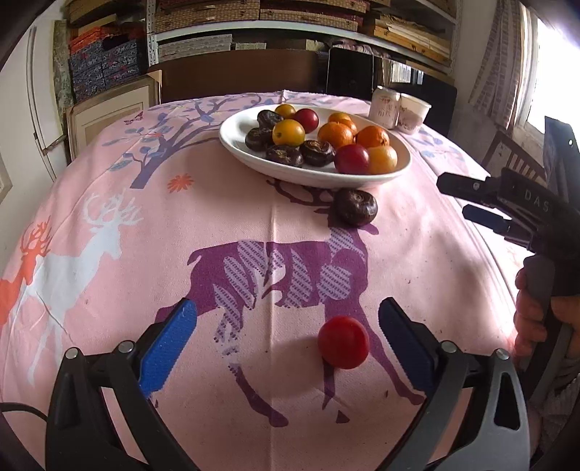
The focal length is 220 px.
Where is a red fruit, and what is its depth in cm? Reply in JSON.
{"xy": [343, 339], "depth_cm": 10.7}
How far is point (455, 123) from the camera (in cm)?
110.1
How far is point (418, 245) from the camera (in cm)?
18.5
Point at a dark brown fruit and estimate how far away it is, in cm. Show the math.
Pixel: (355, 207)
Opposite edges: (333, 201), (376, 213)
Span in pixels = √((376 - 333)² + (213 - 201)²) = 45 px
Actual span ≈ 4.0 cm
Depth = focal length × actual span / span in pixels = 220 × 4.0 / 45 = 19.6 cm
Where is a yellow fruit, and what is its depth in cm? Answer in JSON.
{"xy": [289, 131], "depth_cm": 22.6}
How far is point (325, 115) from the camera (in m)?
0.352
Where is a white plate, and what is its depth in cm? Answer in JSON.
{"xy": [234, 129], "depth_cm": 27.8}
